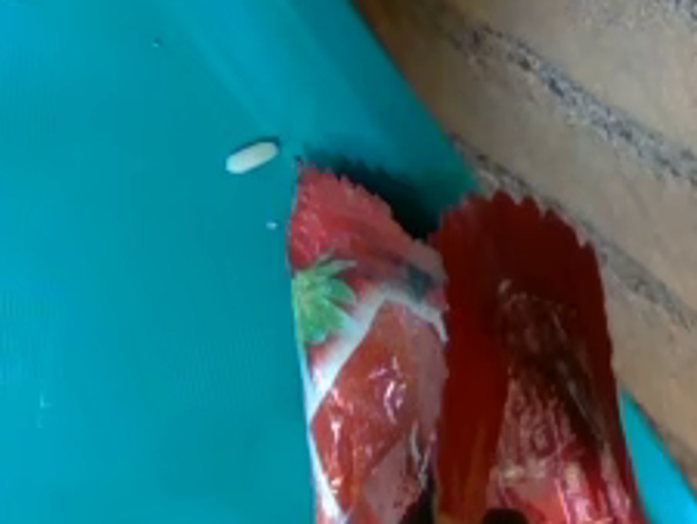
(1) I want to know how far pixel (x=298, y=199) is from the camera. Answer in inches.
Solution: 4.2 inches.
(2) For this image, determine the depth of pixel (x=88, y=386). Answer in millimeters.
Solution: 118 millimeters.
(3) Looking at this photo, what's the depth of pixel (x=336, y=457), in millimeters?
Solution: 103 millimeters.
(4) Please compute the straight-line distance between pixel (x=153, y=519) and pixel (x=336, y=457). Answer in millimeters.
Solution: 34 millimeters.
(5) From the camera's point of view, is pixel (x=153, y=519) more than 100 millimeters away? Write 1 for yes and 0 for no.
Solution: 1
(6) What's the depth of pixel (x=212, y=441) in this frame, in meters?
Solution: 0.122 meters.
